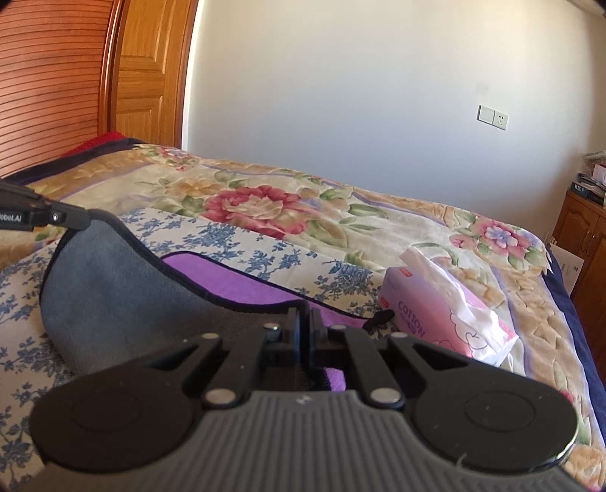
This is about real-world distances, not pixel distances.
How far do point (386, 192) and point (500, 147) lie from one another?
2.370 ft

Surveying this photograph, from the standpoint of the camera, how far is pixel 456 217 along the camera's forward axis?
0.71 metres

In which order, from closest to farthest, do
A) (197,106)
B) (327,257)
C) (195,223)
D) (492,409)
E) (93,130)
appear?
1. (492,409)
2. (327,257)
3. (195,223)
4. (93,130)
5. (197,106)

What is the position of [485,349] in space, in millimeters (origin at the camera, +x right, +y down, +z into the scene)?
(165, 92, 204)

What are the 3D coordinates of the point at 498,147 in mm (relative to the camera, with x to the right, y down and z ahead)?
(1039, -540, 1170)

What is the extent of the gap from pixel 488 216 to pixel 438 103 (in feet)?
2.24

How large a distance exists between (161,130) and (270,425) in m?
2.02

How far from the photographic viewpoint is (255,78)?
150.1cm

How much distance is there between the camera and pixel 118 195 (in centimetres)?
59.3

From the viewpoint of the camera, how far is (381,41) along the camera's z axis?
116.5 cm

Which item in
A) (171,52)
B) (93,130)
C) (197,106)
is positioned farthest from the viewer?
(197,106)

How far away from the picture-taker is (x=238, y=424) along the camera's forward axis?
0.152 ft

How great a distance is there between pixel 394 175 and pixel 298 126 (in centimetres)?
62.5

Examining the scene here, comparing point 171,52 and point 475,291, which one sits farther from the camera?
point 171,52

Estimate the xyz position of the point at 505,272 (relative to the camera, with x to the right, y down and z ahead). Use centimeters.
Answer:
(45.4, 5.6, 51.3)

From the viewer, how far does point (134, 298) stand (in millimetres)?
180

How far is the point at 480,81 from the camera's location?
41.85 inches

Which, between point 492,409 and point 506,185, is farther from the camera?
point 506,185

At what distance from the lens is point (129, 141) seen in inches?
34.00

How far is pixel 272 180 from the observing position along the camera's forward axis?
2.604ft

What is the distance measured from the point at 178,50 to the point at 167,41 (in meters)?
0.13

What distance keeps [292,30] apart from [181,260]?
5.235 ft

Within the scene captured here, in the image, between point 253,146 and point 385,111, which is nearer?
point 385,111
